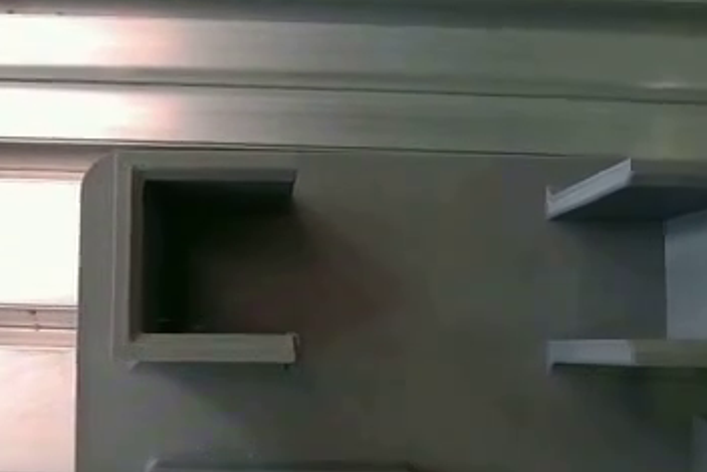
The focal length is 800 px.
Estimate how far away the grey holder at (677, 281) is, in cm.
14.6
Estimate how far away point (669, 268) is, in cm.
18.1
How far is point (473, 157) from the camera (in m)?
0.185
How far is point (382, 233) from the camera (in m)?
0.184
